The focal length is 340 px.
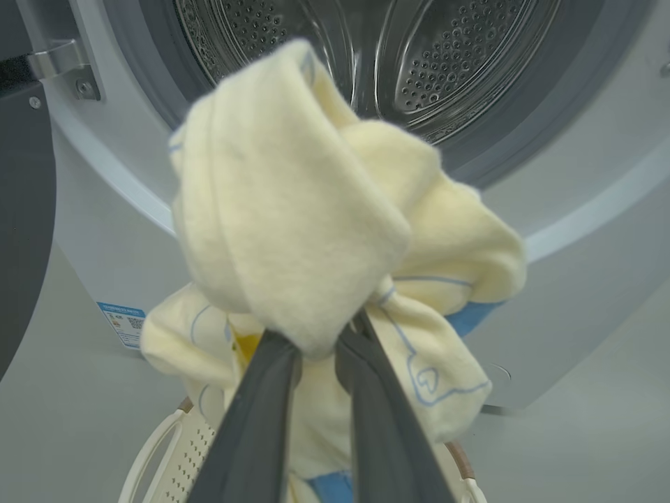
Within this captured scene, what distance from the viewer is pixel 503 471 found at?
17.30 inches

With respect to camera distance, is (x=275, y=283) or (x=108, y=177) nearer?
(x=275, y=283)

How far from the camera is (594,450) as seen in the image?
465 mm

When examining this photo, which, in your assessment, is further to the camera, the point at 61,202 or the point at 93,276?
the point at 93,276

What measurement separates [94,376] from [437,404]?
553 millimetres

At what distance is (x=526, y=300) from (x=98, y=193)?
1.297 feet

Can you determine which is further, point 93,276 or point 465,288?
point 93,276

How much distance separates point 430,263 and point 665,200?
0.787 feet

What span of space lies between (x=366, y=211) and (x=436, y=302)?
0.176ft

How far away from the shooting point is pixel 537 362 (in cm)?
39.0

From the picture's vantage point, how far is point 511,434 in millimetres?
473

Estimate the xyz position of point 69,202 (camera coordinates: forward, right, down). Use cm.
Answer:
(30.1, -24.4, -4.5)

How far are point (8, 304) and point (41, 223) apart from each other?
0.190 feet

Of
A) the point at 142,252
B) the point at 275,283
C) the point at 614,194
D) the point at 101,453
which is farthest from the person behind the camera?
the point at 101,453

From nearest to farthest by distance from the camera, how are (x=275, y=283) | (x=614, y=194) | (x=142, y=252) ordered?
(x=275, y=283)
(x=614, y=194)
(x=142, y=252)

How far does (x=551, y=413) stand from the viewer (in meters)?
0.50

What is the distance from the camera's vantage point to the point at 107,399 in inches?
18.18

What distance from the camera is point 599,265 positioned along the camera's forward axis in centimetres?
28.4

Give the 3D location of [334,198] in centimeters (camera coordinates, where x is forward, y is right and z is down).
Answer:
(7.5, 0.0, -1.1)

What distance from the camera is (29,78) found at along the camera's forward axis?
0.20 m

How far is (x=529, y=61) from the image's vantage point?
221 mm

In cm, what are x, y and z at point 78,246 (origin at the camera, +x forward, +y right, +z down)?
(34.3, -26.7, -0.4)

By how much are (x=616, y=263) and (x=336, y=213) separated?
305mm
